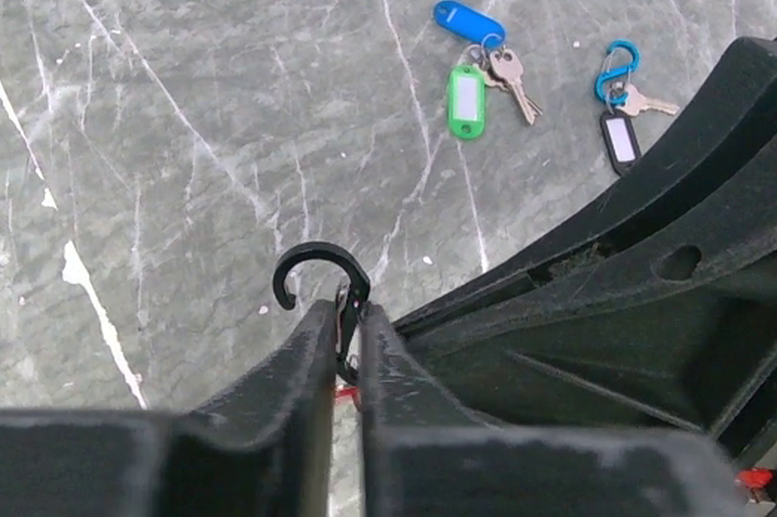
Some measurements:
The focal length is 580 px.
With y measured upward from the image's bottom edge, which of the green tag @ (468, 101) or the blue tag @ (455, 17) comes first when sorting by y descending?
the blue tag

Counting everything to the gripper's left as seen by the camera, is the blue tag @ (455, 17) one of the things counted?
no

